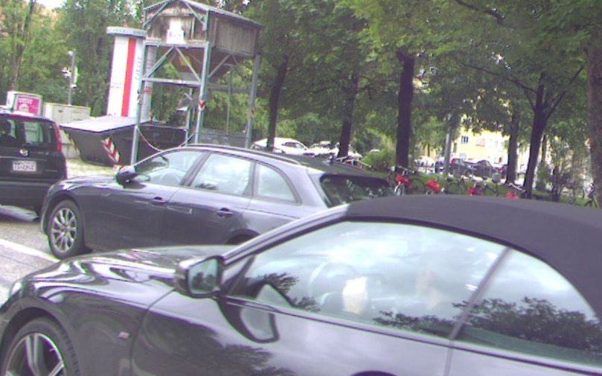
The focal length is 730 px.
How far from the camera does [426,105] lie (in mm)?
35341

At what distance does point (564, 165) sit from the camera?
29.9 metres

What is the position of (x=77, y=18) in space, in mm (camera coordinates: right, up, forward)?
(-18328, 13949, 68105)

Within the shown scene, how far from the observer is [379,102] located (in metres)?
31.0

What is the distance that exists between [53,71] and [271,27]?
5044cm

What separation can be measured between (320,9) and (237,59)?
3251 mm

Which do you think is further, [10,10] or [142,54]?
[10,10]

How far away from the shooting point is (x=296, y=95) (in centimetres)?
3473

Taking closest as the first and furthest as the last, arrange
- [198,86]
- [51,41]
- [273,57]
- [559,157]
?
[198,86] < [273,57] < [559,157] < [51,41]

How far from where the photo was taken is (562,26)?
1020 centimetres

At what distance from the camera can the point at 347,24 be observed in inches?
700

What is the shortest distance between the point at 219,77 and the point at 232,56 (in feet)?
2.31

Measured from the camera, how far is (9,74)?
64.0 m

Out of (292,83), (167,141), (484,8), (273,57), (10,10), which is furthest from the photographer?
(10,10)

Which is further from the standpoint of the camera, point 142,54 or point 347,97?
point 347,97

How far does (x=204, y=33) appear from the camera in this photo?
18846 mm

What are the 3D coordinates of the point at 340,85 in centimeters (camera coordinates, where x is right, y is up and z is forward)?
(180, 432, 3244)

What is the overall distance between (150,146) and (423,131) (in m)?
19.8

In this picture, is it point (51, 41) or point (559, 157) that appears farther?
point (51, 41)

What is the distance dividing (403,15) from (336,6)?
6.95 metres

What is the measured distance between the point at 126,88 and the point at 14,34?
39199 millimetres

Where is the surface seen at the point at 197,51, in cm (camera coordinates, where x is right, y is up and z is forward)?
(-246, 331, 1936)

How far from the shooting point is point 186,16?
19.1 m
